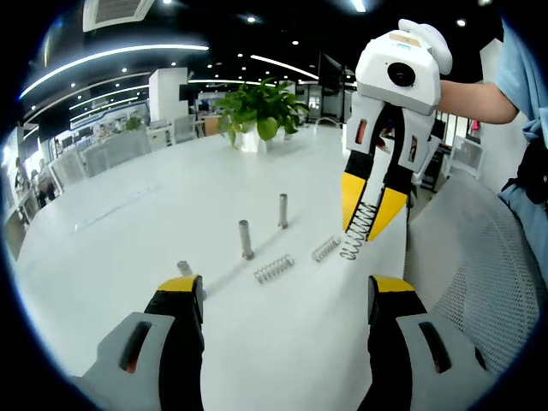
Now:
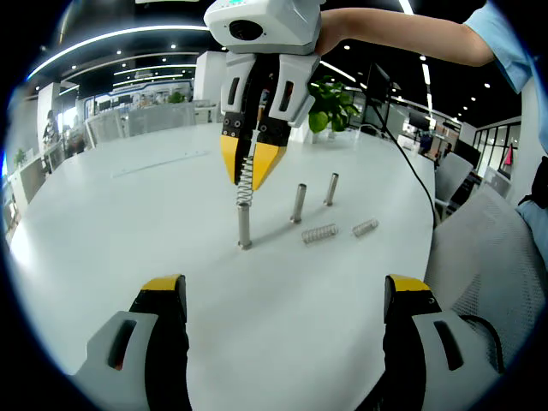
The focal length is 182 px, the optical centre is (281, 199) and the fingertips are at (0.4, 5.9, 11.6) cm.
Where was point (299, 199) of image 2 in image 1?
[244, 236]
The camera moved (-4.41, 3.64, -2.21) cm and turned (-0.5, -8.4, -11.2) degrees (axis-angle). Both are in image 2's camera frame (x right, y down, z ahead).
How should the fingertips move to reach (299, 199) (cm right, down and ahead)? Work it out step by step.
Match in image 1: (244, 236)
Lens distortion: small
Without the rotation = (244, 236) rotated by (0.5, 8.4, 11.2) degrees = (265, 228)
Parallax in x = 265 − 299 = -34 px
Pixels from centre = 265 − 281 = -16 px
Depth = (focal length × move right − pixels from centre × move ahead) / parallax = (182 × (-4.41) − (-16) × (-2.21)) / (-34) = (-802.62 − 35.36) / (-34) = -837.98 / (-34) = 24.6 cm
Right of the camera = (x − centre x) × depth / focal length = (299 − 281) × 24.6 / 182 = 2.4 cm
Down from the camera = (y − centre y) × depth / focal length = (199 − 199) × 24.6 / 182 = 0.0 cm
Offset = (right, down, depth) − fingertips = (2.4, 0.0, 24.6) − (0.4, 5.9, 11.6) = (2.0, -5.9, 13.0) cm
Between the fingers? no
